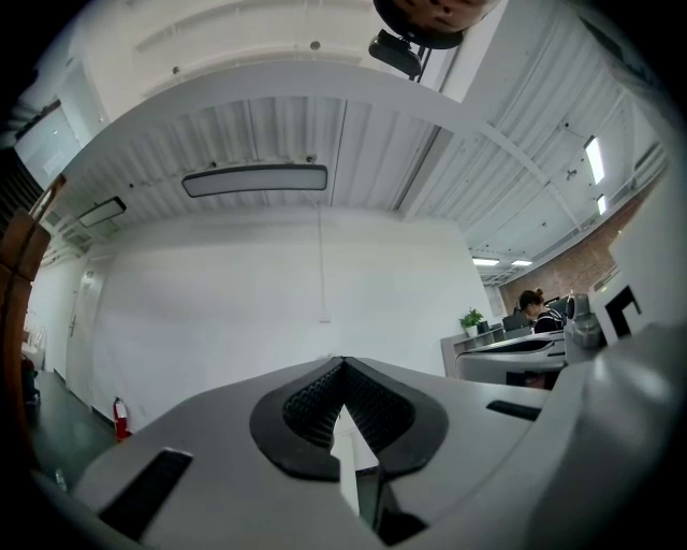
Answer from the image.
Point (250, 318) is at a depth of 1.2 m.
The depth gap between point (395, 288) and the farther point (388, 226) is 0.4 m.
The camera is separated from point (435, 155) by 1.2 m.
In camera coordinates, point (422, 270) has a depth of 1.6 m.
Point (469, 168) is at a depth of 1.4 m.
